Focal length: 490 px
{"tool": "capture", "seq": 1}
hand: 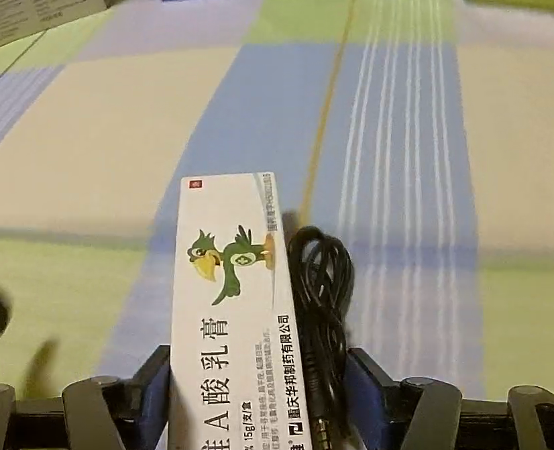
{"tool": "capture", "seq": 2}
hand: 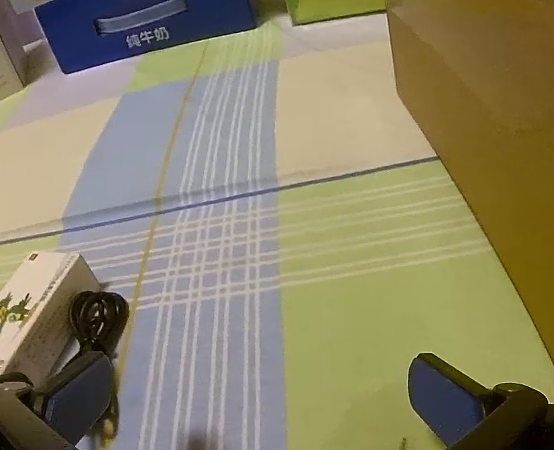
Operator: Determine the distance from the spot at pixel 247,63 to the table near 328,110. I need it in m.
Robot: 0.123 m
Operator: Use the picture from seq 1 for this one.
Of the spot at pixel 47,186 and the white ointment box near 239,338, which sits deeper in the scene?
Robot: the spot at pixel 47,186
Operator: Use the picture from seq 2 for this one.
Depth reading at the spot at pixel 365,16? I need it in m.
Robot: 0.455 m
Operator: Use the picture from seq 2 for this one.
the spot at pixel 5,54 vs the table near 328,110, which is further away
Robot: the spot at pixel 5,54
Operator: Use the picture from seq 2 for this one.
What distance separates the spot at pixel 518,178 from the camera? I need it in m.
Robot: 0.172 m
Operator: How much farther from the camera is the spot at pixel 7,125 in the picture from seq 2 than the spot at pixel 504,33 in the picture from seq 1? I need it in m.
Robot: 0.149 m
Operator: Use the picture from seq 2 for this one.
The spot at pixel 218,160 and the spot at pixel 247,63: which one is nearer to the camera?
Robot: the spot at pixel 218,160
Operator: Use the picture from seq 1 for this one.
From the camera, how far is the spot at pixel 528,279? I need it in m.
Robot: 0.182 m
